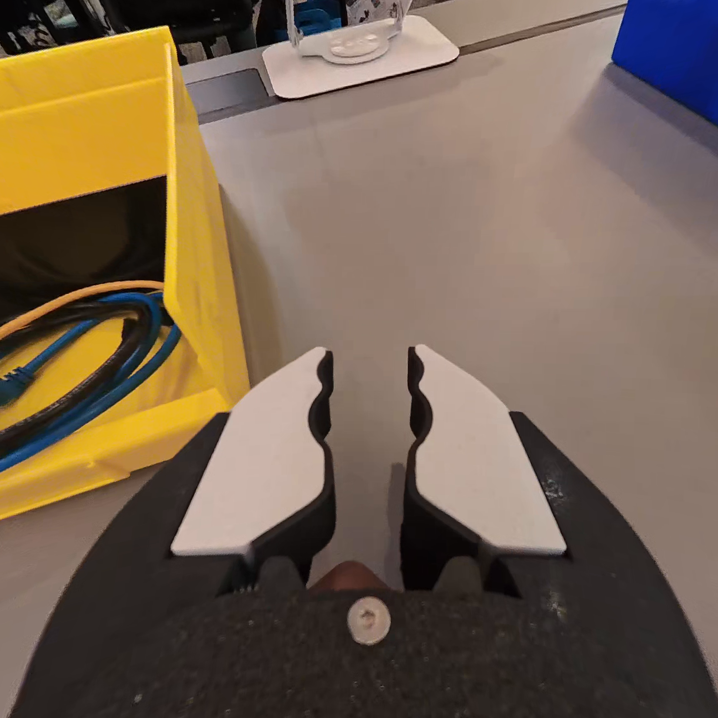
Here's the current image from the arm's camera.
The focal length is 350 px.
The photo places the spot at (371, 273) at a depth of 25.8 centimeters.
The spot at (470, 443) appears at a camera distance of 8.1 centimeters.
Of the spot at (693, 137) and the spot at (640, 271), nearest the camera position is the spot at (640, 271).
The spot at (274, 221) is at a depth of 30.4 centimeters.
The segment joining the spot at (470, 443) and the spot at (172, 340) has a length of 18.5 centimeters.
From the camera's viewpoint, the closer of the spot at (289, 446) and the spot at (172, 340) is the spot at (289, 446).
